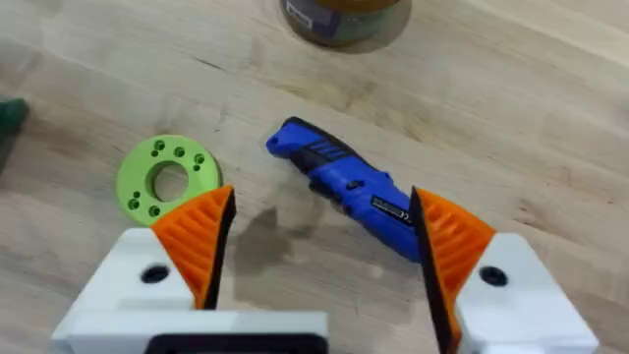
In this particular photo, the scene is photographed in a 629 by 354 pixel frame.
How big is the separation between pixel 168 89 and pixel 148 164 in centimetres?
8.1

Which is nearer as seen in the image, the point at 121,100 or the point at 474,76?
the point at 121,100

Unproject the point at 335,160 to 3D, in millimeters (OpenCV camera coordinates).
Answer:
(15, -10, 325)

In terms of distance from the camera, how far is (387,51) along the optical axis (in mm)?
388

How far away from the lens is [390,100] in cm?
38.0

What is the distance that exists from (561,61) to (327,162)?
304mm

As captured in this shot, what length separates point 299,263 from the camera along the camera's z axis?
34.5cm

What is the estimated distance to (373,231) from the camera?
0.33 m

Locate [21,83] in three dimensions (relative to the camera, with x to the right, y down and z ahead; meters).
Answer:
(-0.286, -0.085, 0.345)

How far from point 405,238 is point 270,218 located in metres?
0.13

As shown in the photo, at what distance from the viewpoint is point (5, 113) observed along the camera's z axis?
0.33m

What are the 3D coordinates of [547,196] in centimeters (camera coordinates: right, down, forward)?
(24.3, 2.6, 38.0)

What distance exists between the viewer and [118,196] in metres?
0.34

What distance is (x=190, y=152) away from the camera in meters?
0.33

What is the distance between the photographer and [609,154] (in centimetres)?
39.5

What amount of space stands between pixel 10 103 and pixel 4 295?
0.17 meters

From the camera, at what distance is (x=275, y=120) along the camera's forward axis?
0.36 meters

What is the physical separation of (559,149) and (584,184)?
0.147ft

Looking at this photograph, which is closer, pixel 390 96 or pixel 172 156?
pixel 172 156

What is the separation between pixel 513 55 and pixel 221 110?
32.6 cm

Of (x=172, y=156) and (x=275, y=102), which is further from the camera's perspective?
(x=275, y=102)
